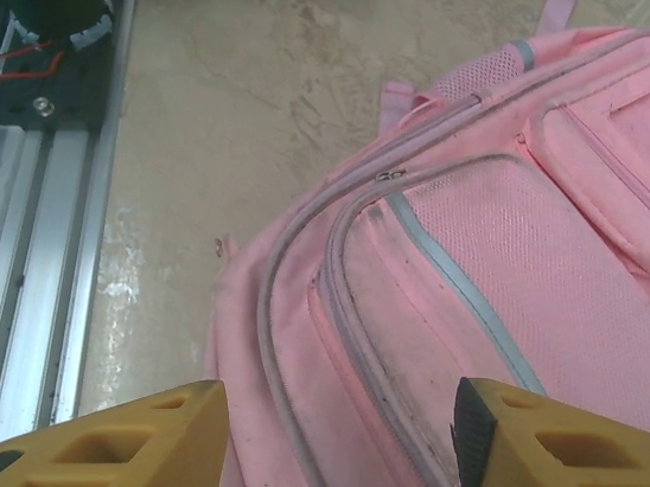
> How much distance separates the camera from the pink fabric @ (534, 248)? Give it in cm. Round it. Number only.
23
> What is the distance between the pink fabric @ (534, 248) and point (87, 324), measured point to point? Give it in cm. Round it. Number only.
25
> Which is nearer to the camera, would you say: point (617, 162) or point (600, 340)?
point (600, 340)
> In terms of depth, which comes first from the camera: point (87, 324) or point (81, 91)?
point (87, 324)
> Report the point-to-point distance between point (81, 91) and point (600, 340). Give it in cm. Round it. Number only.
36
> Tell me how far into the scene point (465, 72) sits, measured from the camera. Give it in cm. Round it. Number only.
30
